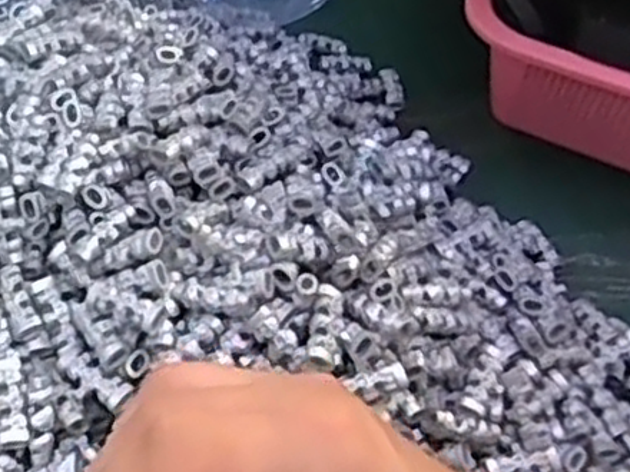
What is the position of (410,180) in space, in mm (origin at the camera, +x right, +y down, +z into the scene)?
(41, -26, 417)

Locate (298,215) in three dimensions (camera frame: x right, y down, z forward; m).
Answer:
(-0.008, -0.009, 0.358)

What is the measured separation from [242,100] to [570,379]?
7.09 inches

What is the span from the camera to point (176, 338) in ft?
1.061

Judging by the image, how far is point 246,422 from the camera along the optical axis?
22.9 centimetres

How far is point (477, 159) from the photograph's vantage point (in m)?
0.495

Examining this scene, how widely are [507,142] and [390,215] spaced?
152 mm

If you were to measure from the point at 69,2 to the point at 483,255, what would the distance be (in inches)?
9.26

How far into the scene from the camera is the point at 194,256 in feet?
1.116

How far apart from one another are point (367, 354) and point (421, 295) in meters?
0.041

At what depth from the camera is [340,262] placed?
35.0cm

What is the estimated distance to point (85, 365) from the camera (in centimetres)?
32.0

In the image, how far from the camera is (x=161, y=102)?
14.59 inches

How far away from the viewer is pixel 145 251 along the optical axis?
1.095 feet

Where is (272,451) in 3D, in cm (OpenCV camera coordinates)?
(-1.1, 5.0, 22.1)

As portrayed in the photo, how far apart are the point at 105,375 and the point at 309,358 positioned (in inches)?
2.83

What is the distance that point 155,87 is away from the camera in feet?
1.228
